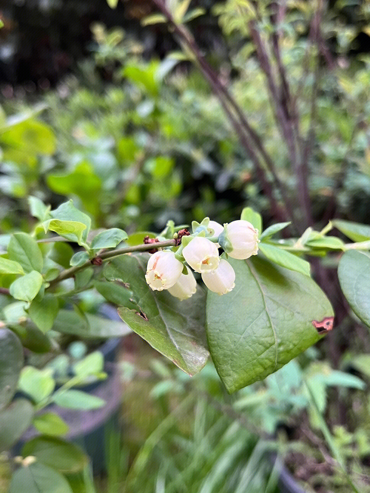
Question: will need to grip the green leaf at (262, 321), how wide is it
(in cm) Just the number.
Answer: 2.5

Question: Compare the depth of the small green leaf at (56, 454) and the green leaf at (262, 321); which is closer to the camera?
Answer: green leaf

